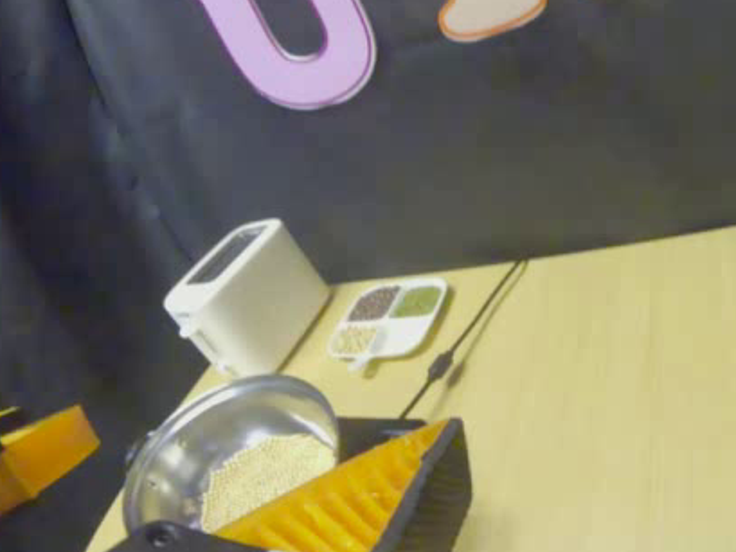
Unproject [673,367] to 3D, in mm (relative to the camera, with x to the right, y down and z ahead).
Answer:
(273, 105, 474)

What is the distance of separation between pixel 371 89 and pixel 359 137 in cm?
7.8

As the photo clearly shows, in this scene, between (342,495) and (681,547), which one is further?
(681,547)

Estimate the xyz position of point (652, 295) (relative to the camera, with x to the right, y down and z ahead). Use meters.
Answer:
(0.300, 0.030, 0.563)

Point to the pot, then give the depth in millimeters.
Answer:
(227, 445), 602 millimeters

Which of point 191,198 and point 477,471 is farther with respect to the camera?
point 191,198

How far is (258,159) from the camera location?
81.9 centimetres

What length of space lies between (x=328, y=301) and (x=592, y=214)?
446mm

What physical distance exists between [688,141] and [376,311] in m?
0.469

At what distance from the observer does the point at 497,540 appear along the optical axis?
43.0 cm

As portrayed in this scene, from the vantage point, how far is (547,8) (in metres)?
0.498

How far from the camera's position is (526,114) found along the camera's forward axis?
0.591 meters

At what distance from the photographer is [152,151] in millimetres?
927

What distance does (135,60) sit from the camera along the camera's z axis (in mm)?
813

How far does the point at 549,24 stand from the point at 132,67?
0.663m

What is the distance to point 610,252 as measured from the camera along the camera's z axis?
2.171 ft

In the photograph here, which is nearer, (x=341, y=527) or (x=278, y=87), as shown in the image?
(x=341, y=527)

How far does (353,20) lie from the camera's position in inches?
23.67

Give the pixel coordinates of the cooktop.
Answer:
(376, 427)
